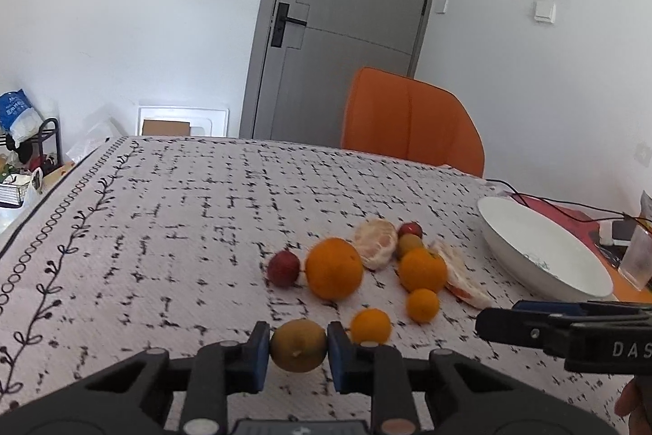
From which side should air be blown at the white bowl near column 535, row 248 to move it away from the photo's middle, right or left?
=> left
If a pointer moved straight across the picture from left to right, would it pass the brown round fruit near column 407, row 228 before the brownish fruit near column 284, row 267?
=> no
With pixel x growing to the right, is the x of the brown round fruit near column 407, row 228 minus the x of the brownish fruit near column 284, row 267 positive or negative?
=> positive
